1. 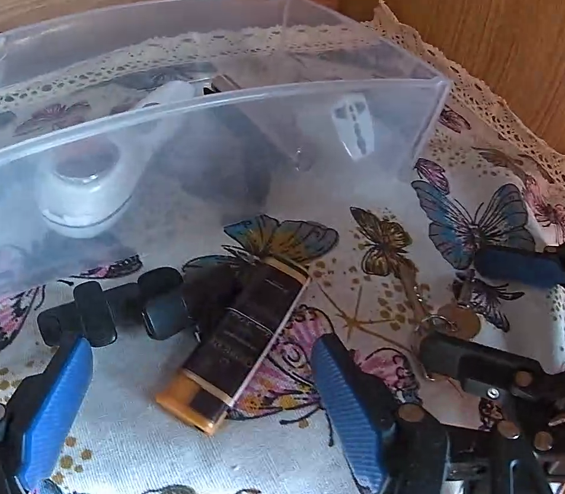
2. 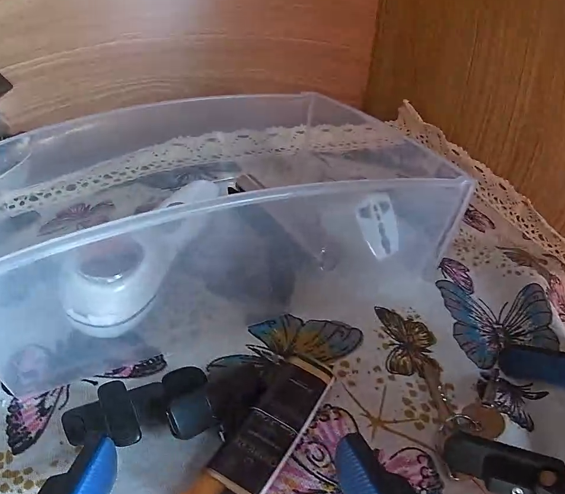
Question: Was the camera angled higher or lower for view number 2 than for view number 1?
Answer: Higher

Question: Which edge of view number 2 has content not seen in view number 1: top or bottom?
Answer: Top

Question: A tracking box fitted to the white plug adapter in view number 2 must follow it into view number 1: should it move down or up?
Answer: Up

